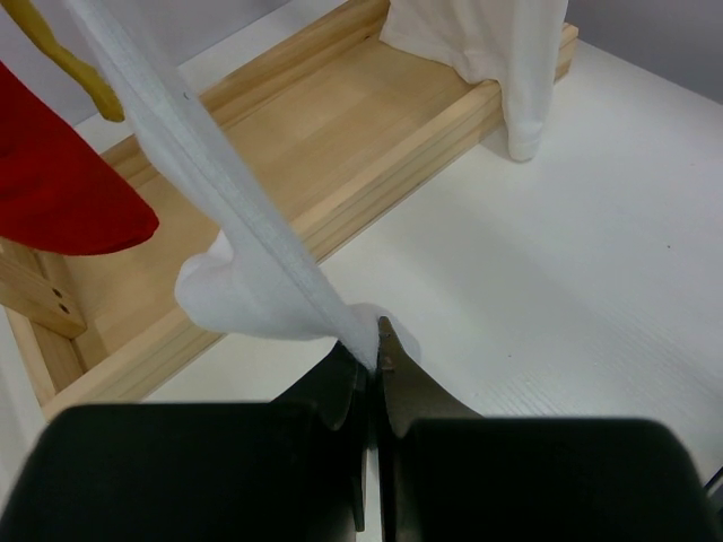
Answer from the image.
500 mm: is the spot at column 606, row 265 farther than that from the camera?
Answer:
No
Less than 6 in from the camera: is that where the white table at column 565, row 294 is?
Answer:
No
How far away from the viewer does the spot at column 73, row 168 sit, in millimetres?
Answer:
243 mm
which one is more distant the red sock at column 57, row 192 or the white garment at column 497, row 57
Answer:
The white garment
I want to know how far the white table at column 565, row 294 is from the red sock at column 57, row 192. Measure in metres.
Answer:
0.350 m
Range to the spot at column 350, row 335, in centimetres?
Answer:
10.5 cm
